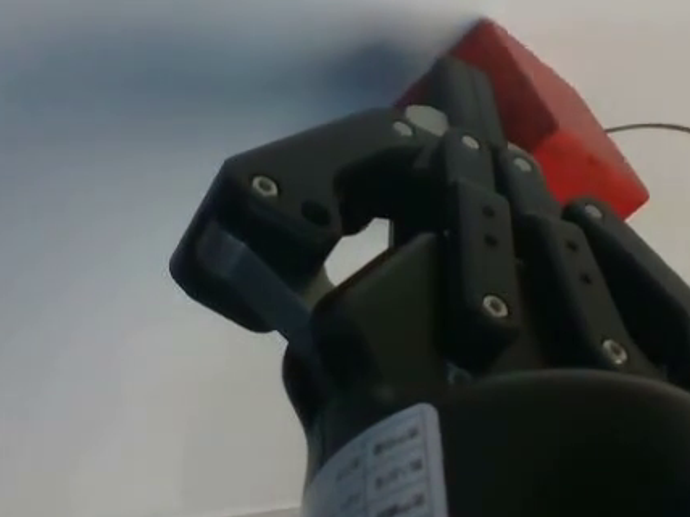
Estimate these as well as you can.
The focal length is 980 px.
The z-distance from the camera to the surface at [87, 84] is 26.3 centimetres.
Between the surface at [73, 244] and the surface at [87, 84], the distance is 6.2 centimetres.
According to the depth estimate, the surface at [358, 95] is 29.3 centimetres from the camera.
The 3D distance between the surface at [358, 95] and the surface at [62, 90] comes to 8.6 centimetres.
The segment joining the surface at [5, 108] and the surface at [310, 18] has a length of 8.5 centimetres.
